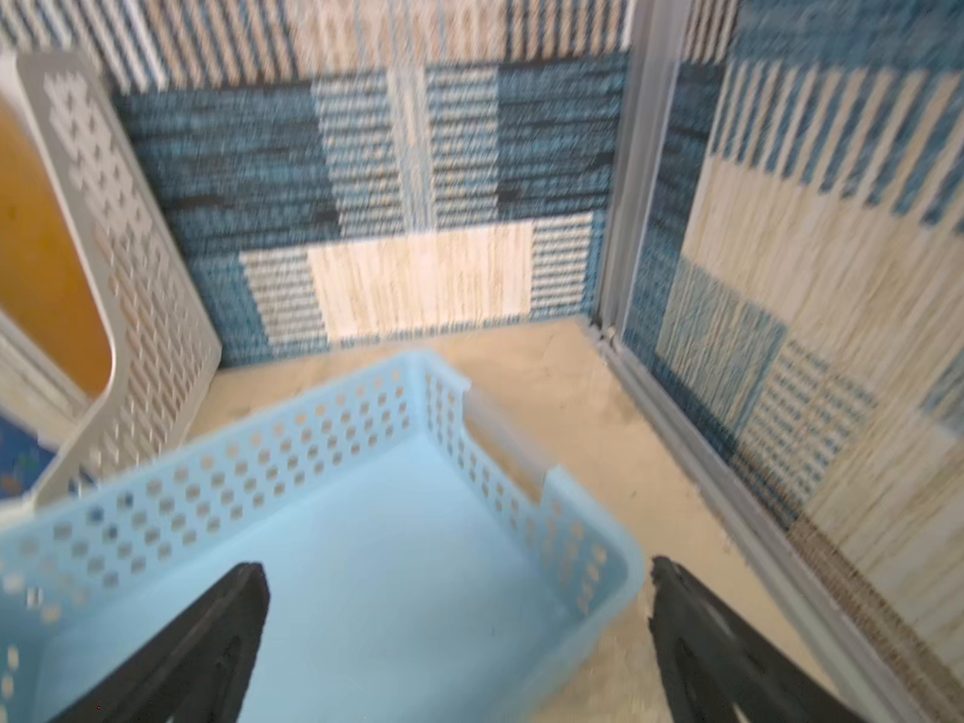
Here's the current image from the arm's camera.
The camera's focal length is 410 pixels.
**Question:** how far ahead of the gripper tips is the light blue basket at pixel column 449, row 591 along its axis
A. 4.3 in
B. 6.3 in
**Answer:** A

